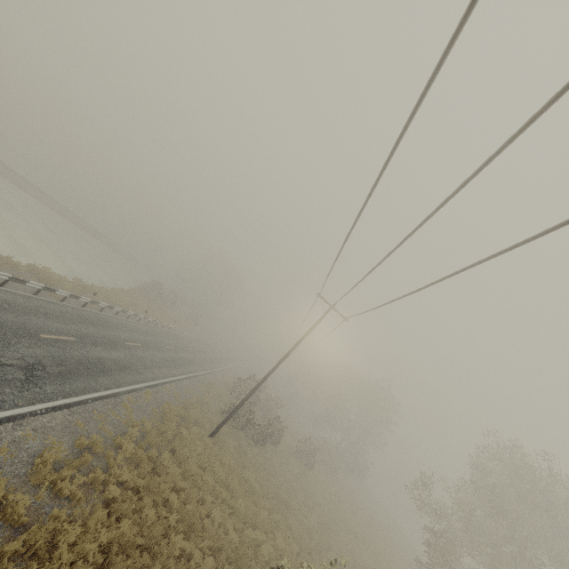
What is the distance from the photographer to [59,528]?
6.90 m

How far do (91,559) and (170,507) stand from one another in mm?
3810

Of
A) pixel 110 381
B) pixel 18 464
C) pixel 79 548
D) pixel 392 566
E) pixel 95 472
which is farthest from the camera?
pixel 392 566

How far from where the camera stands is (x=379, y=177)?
19.0 feet

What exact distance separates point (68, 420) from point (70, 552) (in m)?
4.61

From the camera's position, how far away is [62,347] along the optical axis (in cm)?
1334

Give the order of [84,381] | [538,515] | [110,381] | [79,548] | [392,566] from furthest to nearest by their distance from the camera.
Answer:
[392,566]
[538,515]
[110,381]
[84,381]
[79,548]

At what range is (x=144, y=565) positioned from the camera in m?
7.63

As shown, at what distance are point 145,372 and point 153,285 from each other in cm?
2546

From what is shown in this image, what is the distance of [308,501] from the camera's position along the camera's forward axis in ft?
72.4

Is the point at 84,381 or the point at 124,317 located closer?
the point at 84,381

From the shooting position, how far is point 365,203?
681 cm

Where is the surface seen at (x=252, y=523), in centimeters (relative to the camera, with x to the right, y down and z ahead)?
(-157, 1153, 1374)

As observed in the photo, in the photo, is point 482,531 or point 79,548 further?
point 482,531

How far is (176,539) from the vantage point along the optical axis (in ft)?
29.7

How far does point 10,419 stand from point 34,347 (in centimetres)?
423

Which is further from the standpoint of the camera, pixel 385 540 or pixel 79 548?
pixel 385 540

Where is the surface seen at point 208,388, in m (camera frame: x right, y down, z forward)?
(-7.20, 9.90, 26.95)

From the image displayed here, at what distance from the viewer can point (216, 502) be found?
42.7ft
